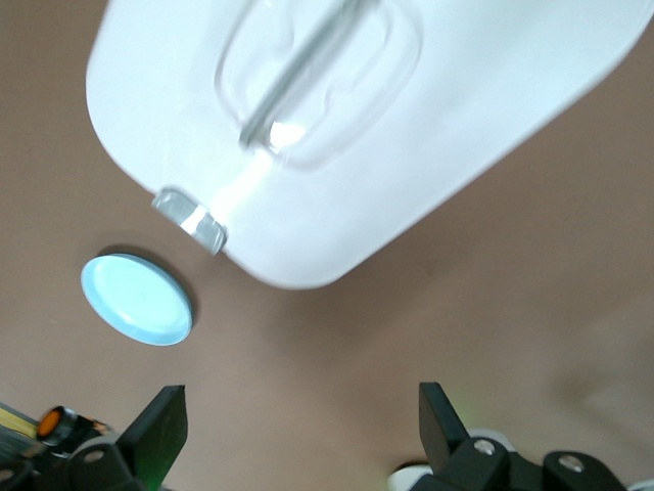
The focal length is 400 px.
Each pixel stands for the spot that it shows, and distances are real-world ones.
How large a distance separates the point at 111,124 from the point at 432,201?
24.0cm

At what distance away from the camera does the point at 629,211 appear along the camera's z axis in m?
0.389

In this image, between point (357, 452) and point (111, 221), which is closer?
point (111, 221)

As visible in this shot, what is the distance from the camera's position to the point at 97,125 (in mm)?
293

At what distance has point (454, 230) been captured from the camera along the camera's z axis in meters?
0.442

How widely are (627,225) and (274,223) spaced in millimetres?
357

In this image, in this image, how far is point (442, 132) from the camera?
0.243m

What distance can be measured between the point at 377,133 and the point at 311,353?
0.440 m

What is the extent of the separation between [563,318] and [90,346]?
31.76 inches

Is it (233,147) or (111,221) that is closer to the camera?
(233,147)

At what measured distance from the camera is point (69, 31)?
0.417 metres

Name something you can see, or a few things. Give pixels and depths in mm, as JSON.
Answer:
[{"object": "box lid", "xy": [428, 133], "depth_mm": 246}]

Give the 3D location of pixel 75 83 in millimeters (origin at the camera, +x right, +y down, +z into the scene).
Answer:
(-292, -188, 450)

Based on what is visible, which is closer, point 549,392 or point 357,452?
point 549,392

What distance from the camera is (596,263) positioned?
42.5 cm

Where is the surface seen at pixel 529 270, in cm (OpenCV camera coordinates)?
(22.8, 2.7, 44.8)

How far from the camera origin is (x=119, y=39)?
0.836ft

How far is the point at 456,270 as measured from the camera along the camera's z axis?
470 mm
